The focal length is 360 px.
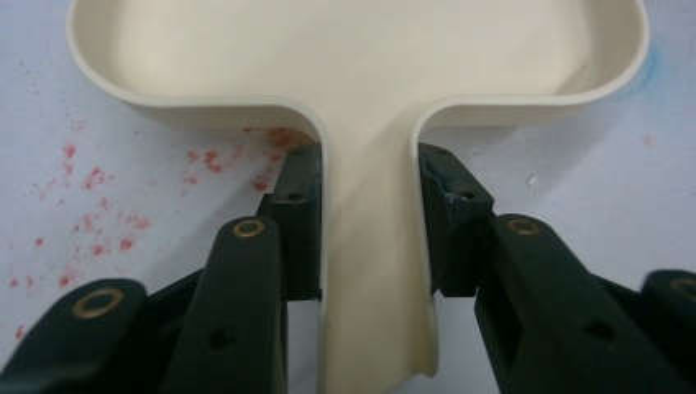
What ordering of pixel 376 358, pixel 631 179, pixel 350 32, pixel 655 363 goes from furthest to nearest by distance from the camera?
1. pixel 631 179
2. pixel 350 32
3. pixel 376 358
4. pixel 655 363

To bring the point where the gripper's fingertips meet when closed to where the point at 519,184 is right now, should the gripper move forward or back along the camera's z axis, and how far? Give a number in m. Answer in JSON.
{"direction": "forward", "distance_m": 0.029}

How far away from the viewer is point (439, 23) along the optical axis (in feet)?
0.380

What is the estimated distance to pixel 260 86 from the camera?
11.0 cm

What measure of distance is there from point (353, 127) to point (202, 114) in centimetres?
4.3

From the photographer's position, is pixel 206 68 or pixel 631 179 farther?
pixel 631 179

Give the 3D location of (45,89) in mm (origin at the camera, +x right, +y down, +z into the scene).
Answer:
(-116, -41, 136)

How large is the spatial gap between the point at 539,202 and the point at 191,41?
0.444 ft

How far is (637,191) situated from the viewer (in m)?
0.138

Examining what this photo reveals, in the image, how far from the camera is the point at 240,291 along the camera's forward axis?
2.21 inches

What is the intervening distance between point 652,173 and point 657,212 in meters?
0.015

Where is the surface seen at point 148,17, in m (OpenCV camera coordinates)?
(-0.066, -0.060, 0.117)

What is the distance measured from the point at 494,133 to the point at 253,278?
4.50 inches

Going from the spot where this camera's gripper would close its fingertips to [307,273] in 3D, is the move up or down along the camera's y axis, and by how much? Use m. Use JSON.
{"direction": "down", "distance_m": 0.021}

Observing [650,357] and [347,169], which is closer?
[650,357]

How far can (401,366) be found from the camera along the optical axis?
0.306 feet

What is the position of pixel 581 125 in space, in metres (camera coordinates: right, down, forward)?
(0.092, -0.028, 0.140)

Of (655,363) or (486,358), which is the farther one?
(486,358)

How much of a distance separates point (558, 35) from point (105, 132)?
0.163 metres

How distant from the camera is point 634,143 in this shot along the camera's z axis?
0.139 metres

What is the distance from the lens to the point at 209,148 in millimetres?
135

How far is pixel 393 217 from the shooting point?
100mm

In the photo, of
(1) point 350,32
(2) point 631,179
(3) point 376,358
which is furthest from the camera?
(2) point 631,179

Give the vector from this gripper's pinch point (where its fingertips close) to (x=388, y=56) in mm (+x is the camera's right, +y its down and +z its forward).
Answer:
(8, -40, 5)

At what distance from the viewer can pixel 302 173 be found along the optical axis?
87 mm

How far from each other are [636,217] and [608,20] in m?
0.075

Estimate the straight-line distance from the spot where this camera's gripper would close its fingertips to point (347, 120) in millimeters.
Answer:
19
